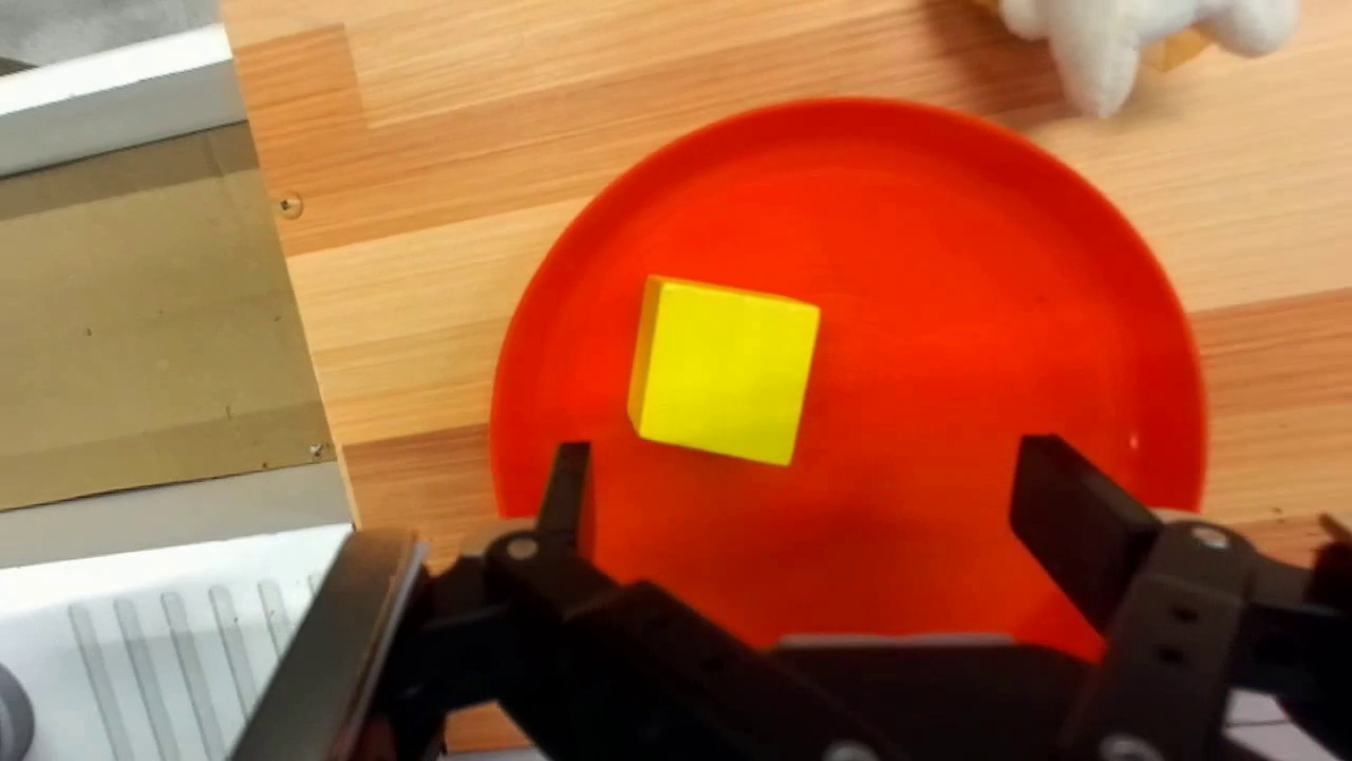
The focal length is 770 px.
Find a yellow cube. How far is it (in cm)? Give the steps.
Location: (730, 370)
Edge pixels: (705, 451), (736, 288)
Apparent size = √((736 - 705)² + (451 - 288)²) = 166 px
Physical size ≈ 4.1 cm
Distance from the camera = focal length × physical size / apparent size = 770 × 4.1 / 166 = 19.0 cm
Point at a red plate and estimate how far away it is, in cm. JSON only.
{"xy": [950, 316], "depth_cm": 21.4}
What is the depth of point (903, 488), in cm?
22.6
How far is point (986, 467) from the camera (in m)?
0.22
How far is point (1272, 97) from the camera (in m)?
0.20
